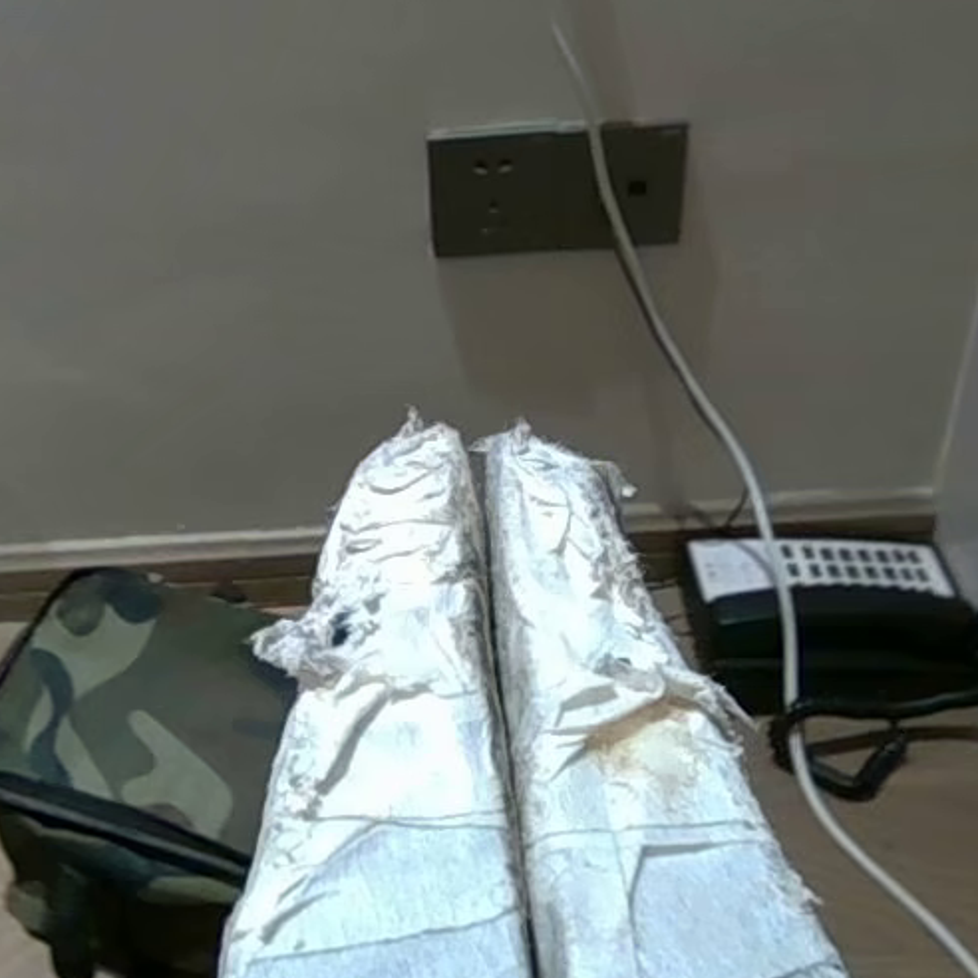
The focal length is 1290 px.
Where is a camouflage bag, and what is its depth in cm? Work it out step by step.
Location: (116, 738)
Opposite edges: (52, 951), (164, 586)
Apparent span = sqrt((164 - 52)**2 + (951 - 586)**2) = 382 px
True span ~ 25.0 cm
Distance from the camera = focal length * true span / apparent span = 1290 * 25.0 / 382 = 84.4 cm
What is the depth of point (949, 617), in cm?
94.0
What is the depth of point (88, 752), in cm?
79.1
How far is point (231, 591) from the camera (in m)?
1.104
